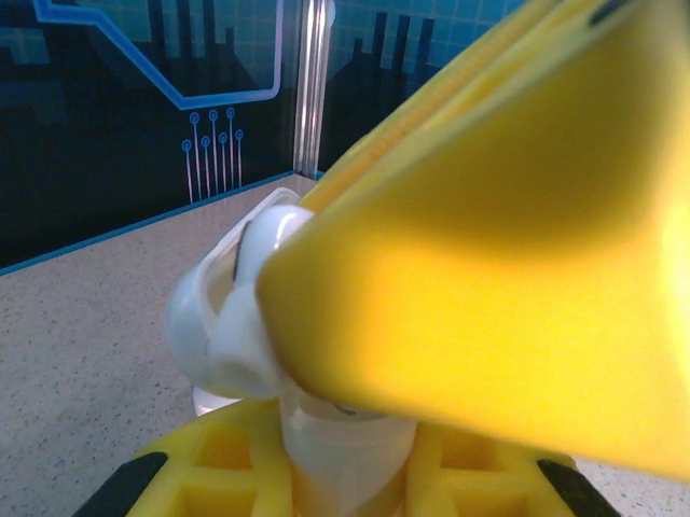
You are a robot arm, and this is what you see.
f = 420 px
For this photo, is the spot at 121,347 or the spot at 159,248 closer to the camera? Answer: The spot at 121,347.
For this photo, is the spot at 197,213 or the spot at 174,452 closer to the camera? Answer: The spot at 174,452.
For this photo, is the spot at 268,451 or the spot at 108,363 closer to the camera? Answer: The spot at 268,451.
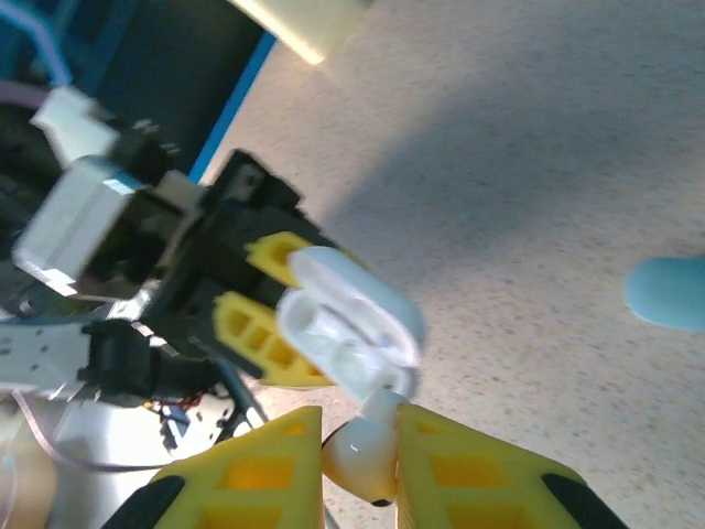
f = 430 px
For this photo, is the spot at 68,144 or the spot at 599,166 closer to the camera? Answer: The spot at 68,144.
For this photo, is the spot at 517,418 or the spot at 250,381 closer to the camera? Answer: The spot at 517,418.
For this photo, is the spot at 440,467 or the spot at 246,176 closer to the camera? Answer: The spot at 440,467.
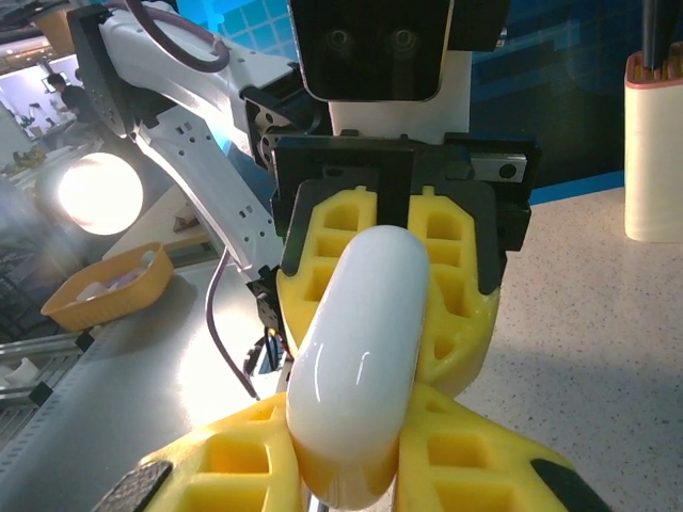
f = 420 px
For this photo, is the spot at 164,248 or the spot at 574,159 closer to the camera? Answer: The spot at 574,159.
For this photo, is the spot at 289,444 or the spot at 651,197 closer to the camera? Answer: The spot at 289,444.
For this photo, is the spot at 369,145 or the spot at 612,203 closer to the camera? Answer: The spot at 369,145.
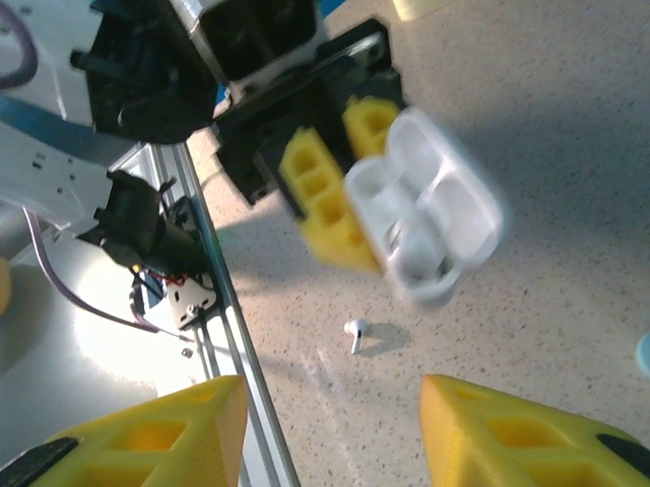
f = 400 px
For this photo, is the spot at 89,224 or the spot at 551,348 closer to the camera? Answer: The spot at 551,348.
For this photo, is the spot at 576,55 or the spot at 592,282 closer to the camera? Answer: The spot at 592,282.
